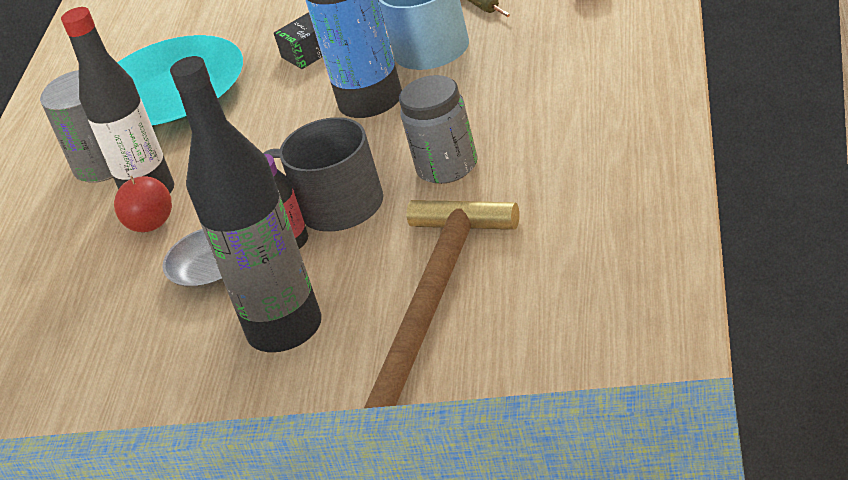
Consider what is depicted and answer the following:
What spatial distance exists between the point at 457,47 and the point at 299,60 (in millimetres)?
195

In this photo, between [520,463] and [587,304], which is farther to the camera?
[587,304]

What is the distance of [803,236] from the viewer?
2.74 metres

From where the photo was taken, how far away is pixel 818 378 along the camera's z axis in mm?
2469

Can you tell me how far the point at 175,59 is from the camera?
1891 mm

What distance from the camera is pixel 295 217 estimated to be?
1539 millimetres

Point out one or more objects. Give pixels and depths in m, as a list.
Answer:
- mug (425, 31): 1.735 m
- hammer (434, 281): 1.434 m

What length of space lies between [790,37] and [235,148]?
2.15 metres

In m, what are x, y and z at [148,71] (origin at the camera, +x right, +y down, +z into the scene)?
(-0.341, -0.208, 1.886)

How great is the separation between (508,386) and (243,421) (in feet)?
1.59

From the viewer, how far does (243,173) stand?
1.33 m

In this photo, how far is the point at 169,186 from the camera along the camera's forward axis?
1682 millimetres

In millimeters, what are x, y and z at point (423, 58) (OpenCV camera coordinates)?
(-1, -209, 1757)

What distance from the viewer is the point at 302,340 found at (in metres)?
1.44

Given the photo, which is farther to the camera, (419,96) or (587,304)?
(419,96)

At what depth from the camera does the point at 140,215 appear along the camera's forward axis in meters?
1.60

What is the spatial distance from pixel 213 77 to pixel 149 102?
83mm
